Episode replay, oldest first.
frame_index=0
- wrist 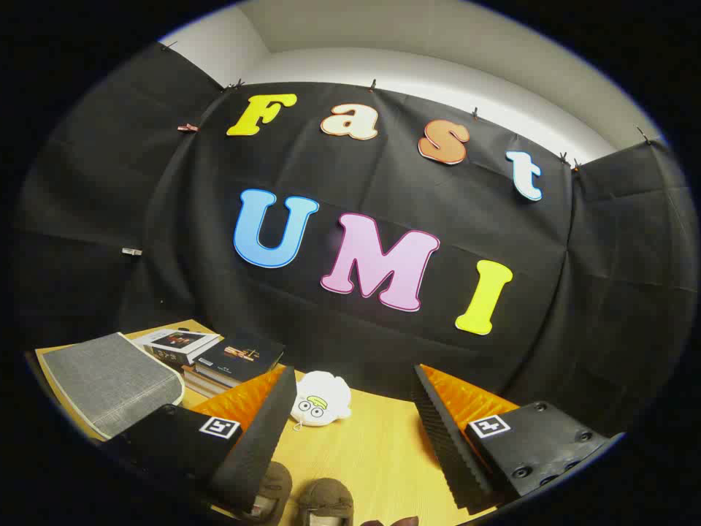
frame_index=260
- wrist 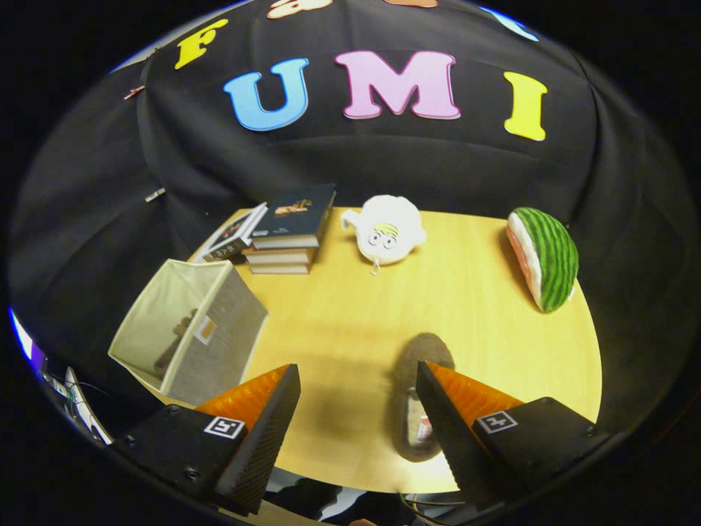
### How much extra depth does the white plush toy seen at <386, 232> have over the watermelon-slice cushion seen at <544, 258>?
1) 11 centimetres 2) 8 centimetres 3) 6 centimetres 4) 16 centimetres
4) 16 centimetres

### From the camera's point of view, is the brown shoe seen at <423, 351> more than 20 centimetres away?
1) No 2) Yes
2) Yes

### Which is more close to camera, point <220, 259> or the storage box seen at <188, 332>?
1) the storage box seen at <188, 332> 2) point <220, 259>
1) the storage box seen at <188, 332>

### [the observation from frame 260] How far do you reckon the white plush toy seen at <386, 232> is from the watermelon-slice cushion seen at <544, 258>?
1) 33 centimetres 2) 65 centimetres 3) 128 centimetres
1) 33 centimetres

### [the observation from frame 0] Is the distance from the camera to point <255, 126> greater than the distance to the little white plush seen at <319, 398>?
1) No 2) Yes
2) Yes

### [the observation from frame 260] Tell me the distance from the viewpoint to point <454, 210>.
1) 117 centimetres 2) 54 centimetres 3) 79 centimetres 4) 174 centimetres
3) 79 centimetres

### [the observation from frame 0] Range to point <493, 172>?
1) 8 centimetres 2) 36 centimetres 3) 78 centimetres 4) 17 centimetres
3) 78 centimetres

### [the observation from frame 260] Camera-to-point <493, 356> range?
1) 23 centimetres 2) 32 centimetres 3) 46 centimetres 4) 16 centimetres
2) 32 centimetres

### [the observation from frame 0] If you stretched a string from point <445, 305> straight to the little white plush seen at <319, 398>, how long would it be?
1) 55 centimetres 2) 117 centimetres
1) 55 centimetres

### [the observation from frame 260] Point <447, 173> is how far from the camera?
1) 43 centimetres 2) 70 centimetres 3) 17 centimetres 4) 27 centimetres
2) 70 centimetres

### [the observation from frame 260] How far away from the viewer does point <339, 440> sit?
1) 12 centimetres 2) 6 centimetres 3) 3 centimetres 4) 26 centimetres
4) 26 centimetres

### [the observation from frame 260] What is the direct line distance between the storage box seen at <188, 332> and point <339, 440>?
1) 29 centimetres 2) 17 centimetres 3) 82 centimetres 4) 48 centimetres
1) 29 centimetres

